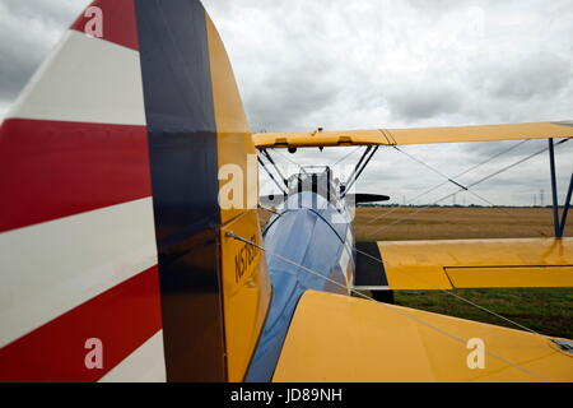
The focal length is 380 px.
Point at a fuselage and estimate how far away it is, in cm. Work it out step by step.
Location: (304, 255)
Edges: (261, 380), (327, 179)
Apparent span = √((327 − 261)² + (380 − 179)²) = 212 px
Physical span ≈ 150.0 cm
Depth = focal length × physical span / apparent span = 380 × 150.0 / 212 = 268.9 cm
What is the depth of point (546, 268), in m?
3.440
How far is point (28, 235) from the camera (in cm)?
58.5
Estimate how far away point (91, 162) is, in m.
0.672
